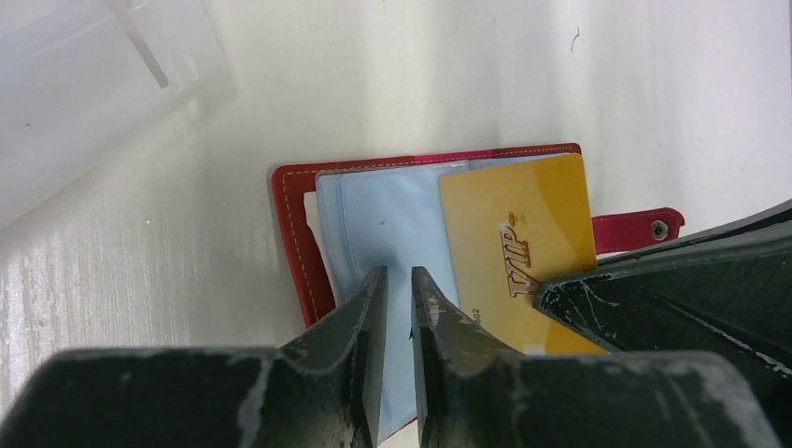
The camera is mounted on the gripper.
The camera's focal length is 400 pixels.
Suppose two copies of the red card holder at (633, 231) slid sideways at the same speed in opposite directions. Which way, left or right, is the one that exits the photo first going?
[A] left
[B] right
[B] right
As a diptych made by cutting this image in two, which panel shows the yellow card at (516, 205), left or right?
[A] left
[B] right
[B] right
